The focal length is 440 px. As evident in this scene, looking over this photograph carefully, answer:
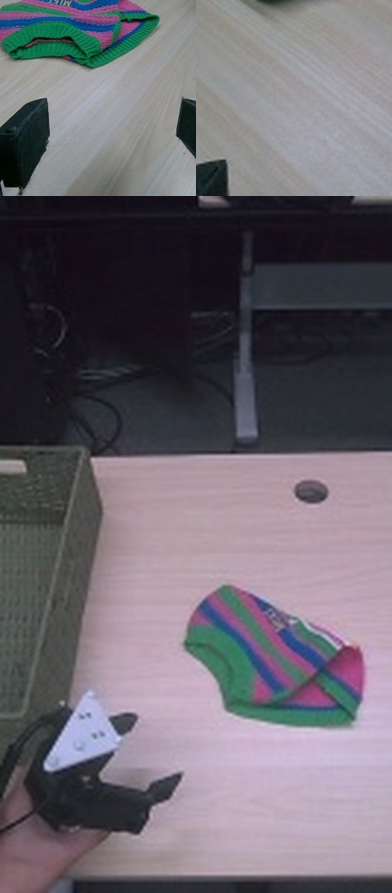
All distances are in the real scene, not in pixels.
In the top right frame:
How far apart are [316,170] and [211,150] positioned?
0.038 meters

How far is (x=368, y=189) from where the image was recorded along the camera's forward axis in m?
0.134

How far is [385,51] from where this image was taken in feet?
0.572

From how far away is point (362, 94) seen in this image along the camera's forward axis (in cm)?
16.1

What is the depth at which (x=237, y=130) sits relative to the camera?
0.159 m

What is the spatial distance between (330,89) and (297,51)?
2.6 centimetres

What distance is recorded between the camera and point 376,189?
134 mm

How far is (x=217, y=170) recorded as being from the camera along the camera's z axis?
3.52 inches

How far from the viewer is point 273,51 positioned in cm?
18.5

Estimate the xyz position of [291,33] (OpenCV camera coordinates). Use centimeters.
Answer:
(0.0, -2.7, 19.1)

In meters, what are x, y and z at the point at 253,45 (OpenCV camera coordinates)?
(-0.016, -0.021, 0.189)

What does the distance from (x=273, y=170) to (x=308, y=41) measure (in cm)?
6.3

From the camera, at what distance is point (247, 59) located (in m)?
0.184

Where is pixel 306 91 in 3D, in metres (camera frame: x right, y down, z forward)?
(0.005, -0.002, 0.166)

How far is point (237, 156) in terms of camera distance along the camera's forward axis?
15.2cm

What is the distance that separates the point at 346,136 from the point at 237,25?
0.079 meters
